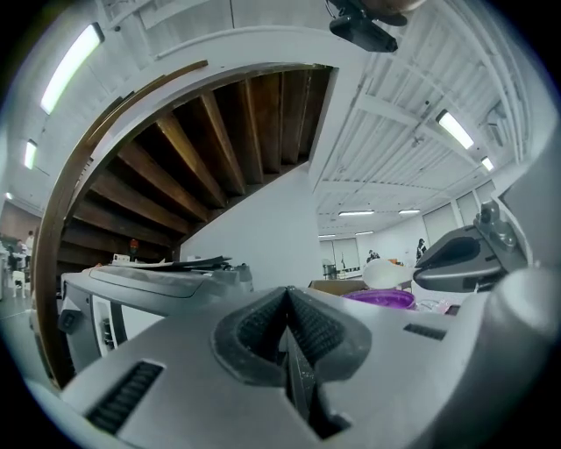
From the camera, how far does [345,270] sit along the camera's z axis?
492.2cm

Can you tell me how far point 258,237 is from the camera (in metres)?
1.543

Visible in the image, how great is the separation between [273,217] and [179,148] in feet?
3.883

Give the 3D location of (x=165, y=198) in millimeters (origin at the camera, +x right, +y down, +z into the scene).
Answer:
(-977, -206, 873)

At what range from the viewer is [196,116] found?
1.929ft

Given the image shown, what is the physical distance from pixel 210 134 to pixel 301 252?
146.9cm

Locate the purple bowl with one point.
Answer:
(381,299)

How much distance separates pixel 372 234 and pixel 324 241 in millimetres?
2361

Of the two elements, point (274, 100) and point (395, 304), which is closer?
point (395, 304)

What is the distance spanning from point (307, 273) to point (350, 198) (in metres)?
2.603

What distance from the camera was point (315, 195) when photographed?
3042 mm

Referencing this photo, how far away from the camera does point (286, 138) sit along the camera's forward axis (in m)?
1.335

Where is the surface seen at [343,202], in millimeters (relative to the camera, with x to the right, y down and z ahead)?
(1648, -590, 3441)

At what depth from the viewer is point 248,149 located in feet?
3.628

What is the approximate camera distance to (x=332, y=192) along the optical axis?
2.941 m

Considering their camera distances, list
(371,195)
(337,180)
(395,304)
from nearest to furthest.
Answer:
(395,304)
(337,180)
(371,195)

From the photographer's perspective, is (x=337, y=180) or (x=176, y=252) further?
(x=337, y=180)

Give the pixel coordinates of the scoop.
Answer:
(385, 273)

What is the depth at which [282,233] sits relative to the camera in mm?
1600
